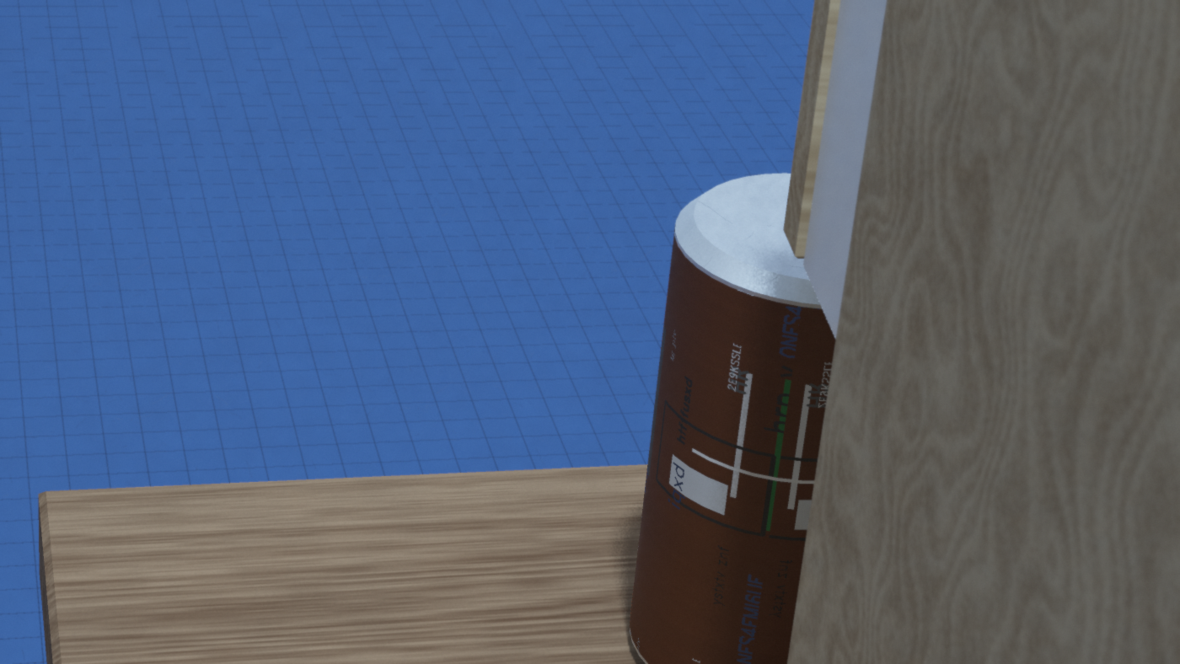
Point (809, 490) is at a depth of 62 cm.
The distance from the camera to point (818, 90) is 51 cm.
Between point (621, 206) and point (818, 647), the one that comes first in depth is point (818, 647).
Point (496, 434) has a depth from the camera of 234 cm.
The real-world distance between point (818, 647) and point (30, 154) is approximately 241 cm.
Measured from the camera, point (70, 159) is 276 cm away.
